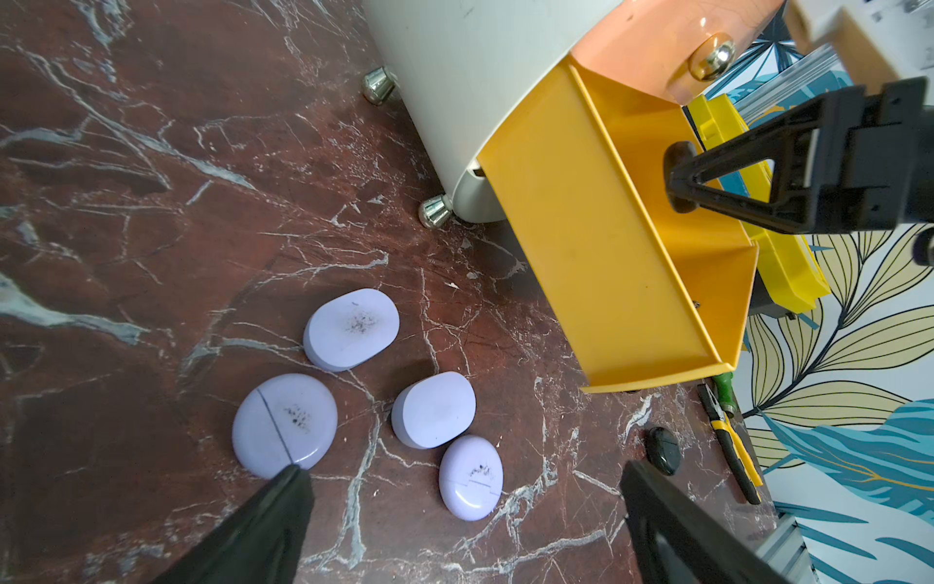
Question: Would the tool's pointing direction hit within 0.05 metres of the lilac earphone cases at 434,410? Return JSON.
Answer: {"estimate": false}

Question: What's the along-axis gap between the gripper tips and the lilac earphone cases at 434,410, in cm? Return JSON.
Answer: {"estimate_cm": 9.7}

